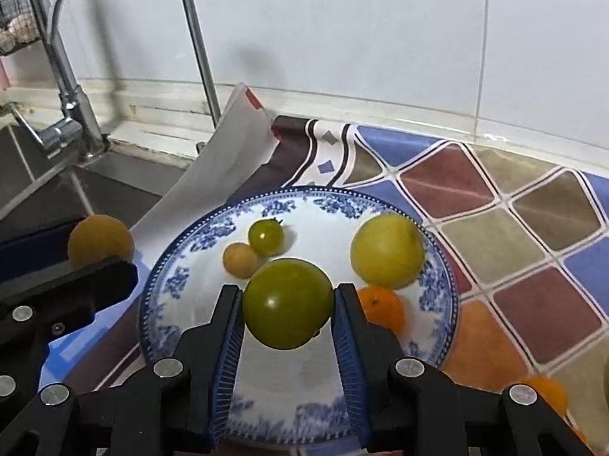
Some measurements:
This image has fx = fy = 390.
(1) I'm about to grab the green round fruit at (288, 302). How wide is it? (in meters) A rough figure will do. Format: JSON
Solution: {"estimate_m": 0.03}
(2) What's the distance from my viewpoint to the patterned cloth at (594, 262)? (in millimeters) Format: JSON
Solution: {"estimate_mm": 237}
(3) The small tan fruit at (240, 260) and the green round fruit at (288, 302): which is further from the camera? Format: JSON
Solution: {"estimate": "small tan fruit"}
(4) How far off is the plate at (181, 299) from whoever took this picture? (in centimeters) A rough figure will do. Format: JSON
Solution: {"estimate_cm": 26}
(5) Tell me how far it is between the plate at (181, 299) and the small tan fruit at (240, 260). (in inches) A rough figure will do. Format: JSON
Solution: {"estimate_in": 2}
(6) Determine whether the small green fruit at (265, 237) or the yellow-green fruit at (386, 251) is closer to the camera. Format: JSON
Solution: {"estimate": "yellow-green fruit"}
